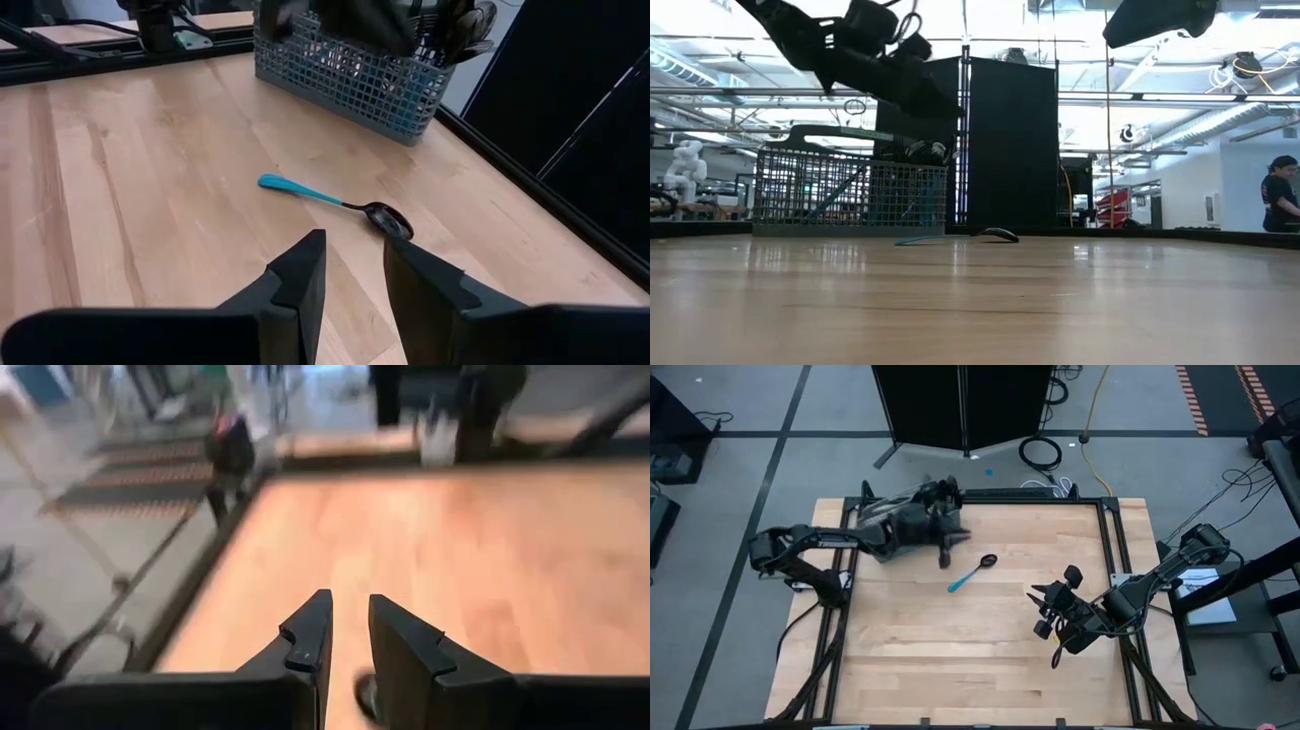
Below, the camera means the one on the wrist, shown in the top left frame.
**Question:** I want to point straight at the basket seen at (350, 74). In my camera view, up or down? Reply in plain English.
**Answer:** Shift up, then it points at the basket seen at (350, 74).

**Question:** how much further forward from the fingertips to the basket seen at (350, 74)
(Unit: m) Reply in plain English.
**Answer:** 0.415 m ahead.

